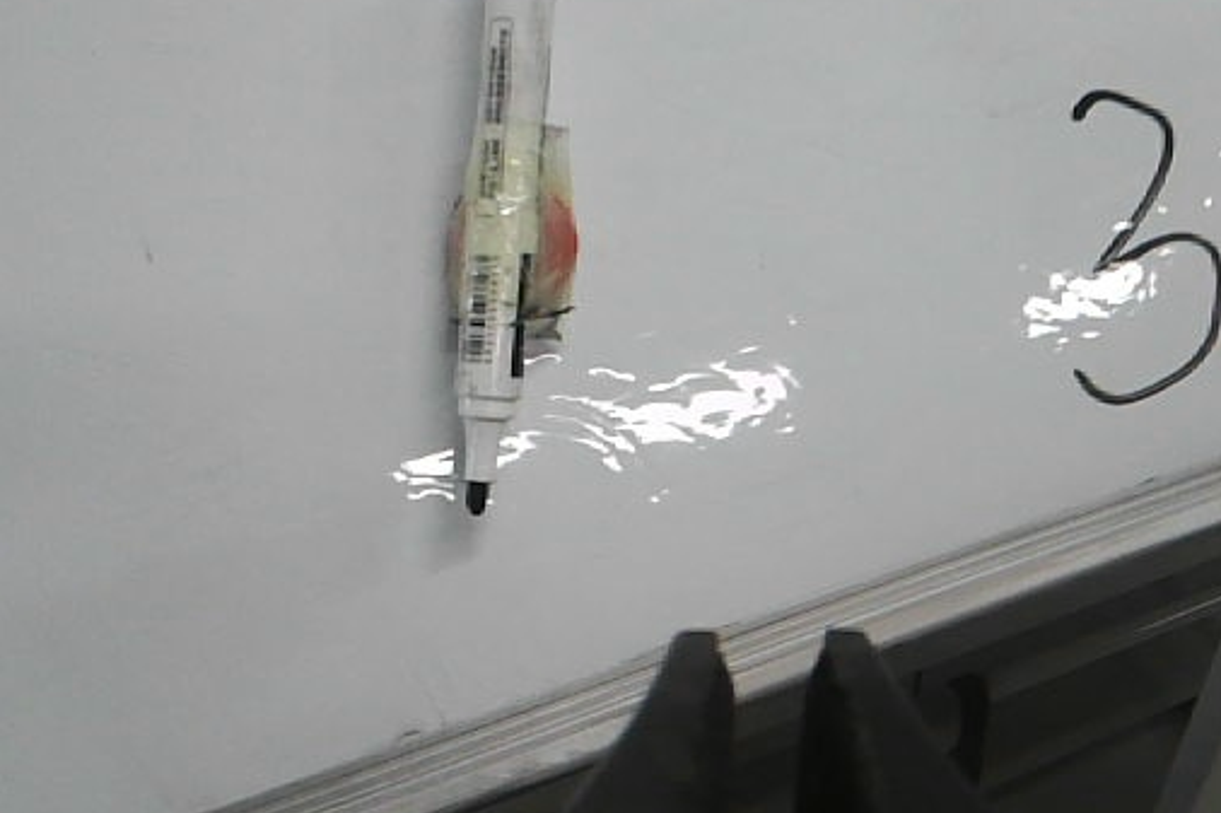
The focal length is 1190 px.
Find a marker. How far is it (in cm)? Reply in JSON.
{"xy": [503, 227], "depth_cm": 26.1}
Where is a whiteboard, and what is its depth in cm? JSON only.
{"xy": [828, 54], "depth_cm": 31.7}
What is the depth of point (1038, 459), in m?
0.339
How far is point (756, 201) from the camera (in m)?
0.310
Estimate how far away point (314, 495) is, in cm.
27.1
